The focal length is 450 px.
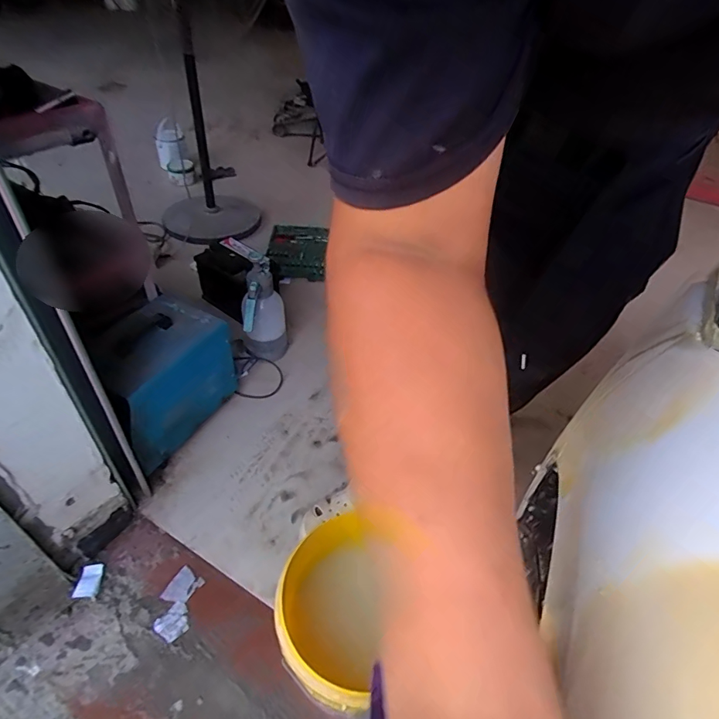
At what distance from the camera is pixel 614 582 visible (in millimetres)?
220

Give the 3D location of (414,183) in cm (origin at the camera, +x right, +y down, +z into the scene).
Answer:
(2.5, -8.2, 20.9)

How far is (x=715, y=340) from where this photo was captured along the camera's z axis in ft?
1.096

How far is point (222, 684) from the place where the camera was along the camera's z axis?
0.780 m

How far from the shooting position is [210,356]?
3.468 feet

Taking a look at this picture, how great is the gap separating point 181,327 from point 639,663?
3.290 ft

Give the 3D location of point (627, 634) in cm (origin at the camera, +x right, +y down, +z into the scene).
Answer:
(11.7, 12.0, 19.6)

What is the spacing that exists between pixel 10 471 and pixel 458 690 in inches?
30.63

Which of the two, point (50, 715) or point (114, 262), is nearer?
point (50, 715)

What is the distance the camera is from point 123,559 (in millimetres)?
907

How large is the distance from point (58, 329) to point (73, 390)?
0.358 ft

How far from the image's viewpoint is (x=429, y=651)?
15.5 cm

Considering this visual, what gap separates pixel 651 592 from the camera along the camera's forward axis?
0.205 m

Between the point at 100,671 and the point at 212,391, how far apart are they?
0.581 meters

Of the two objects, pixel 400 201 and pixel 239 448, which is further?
pixel 239 448

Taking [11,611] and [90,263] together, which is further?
[90,263]

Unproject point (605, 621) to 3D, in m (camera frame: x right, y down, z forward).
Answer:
(0.113, 0.120, 0.207)

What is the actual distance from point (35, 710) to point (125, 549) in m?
0.267

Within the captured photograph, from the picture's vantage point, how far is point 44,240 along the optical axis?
104.2cm

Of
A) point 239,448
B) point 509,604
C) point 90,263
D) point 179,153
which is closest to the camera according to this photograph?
point 509,604

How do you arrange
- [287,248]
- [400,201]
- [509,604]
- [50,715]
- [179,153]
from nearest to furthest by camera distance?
[509,604] → [400,201] → [50,715] → [287,248] → [179,153]

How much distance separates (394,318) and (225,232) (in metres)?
1.743

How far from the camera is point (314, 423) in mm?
1198
